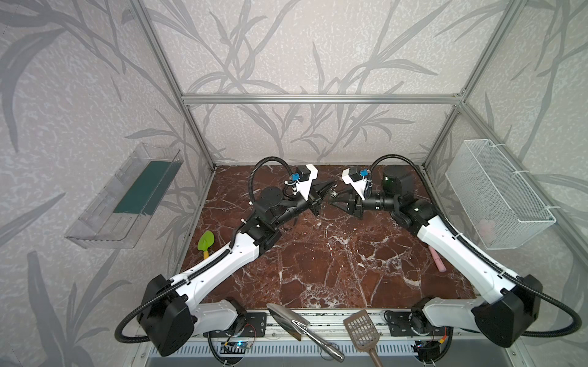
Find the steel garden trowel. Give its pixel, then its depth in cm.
(296, 325), 73.8 cm
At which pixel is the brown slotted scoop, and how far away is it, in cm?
(361, 329), 72.7 cm
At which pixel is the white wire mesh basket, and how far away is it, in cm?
(507, 219), 63.2 cm
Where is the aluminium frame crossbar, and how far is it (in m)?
(186, 99), 0.942 m
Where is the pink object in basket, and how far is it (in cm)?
(486, 228), 74.5 cm
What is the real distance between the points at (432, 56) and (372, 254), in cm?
81.1
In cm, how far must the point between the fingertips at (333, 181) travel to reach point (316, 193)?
7.6
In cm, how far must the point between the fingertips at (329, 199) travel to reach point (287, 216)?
15.1
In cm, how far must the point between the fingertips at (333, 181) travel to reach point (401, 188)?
18.7
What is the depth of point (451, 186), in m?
0.893
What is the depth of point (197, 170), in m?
1.146
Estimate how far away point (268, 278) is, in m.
0.854
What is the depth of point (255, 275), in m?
0.864
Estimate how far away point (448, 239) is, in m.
0.482
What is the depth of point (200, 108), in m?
1.008
